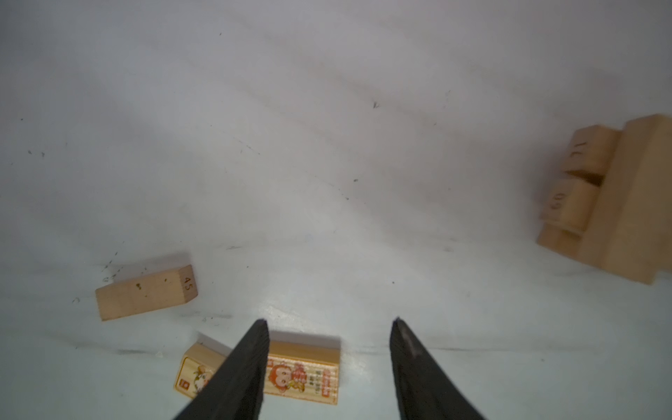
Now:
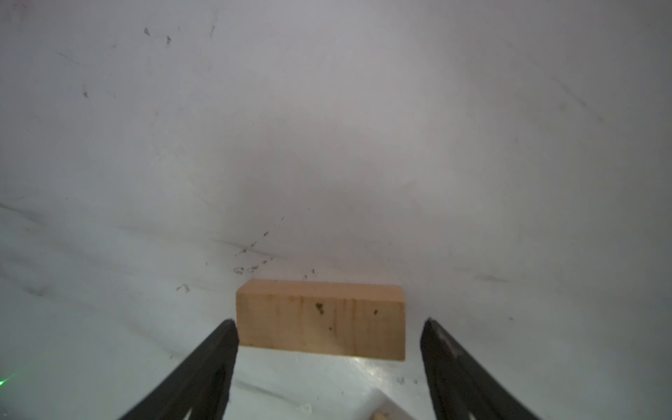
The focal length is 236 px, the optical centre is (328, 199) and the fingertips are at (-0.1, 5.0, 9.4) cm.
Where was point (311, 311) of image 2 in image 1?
[134, 289]
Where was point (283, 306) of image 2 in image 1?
[120, 291]
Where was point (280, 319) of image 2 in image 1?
[120, 298]
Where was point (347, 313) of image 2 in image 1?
[152, 284]
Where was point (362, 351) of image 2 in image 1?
[164, 304]
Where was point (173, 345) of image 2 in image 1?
[76, 339]
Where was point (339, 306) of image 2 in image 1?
[147, 282]
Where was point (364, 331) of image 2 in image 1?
[162, 292]
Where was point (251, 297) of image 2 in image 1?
[102, 290]
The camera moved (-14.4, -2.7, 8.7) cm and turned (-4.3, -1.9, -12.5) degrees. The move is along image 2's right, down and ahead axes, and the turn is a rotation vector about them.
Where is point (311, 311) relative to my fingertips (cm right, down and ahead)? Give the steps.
In image 1: (134, 289)
Lens distortion: small
Corrected for the turn = (134, 289) rotated by (4.3, 1.9, 12.5) degrees = (138, 226)
Parallax in x = 138 - 311 = -173 px
Pixels from centre = 138 - 328 = -190 px
Depth = (focal length * move right - pixels from centre * move ahead) / parallax = (236 * (-14.4) - (-190) * 8.7) / (-173) = (-3398.4 - (-1653)) / (-173) = -1745.4 / (-173) = 10.1 cm
Right of the camera: about -0.7 cm
Down from the camera: about 4.5 cm
From the fingertips = (right, down, depth) - fingertips = (-0.7, 4.5, 10.1) - (-0.1, 5.0, 9.4) = (-0.6, -0.5, 0.7) cm
Would closing now pinch that exact spot? maybe
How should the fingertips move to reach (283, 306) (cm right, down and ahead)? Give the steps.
In image 1: (120, 291)
Lens distortion: small
Corrected for the turn = (120, 291) rotated by (4.3, 1.9, 12.5) degrees = (125, 225)
Parallax in x = 125 - 283 = -158 px
Pixels from centre = 125 - 328 = -203 px
Depth = (focal length * move right - pixels from centre * move ahead) / parallax = (236 * (-14.4) - (-203) * 8.7) / (-158) = (-3398.4 - (-1766.1)) / (-158) = -1632.3 / (-158) = 10.3 cm
Right of the camera: about -1.9 cm
Down from the camera: about 4.4 cm
From the fingertips = (right, down, depth) - fingertips = (-1.9, 4.4, 10.3) - (-0.1, 5.0, 9.4) = (-1.8, -0.6, 0.9) cm
Would closing now pinch that exact spot? maybe
